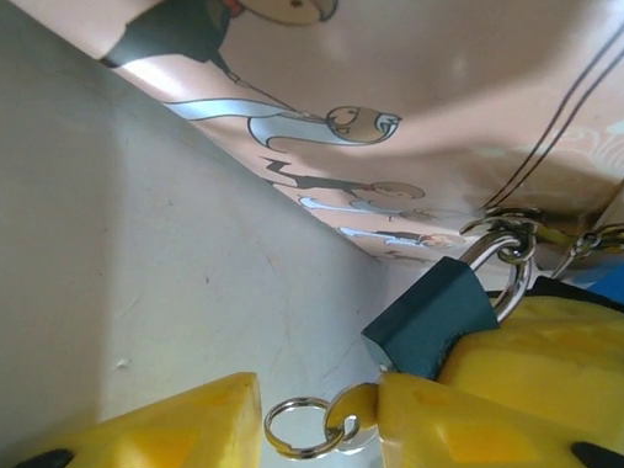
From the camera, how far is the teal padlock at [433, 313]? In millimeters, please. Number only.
98

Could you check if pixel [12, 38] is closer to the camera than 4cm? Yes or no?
no

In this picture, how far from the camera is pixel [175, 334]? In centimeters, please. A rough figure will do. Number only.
10

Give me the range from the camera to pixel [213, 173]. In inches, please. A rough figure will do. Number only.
4

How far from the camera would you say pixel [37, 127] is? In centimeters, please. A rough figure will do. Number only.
7

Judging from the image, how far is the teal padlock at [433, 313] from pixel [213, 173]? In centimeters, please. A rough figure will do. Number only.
5

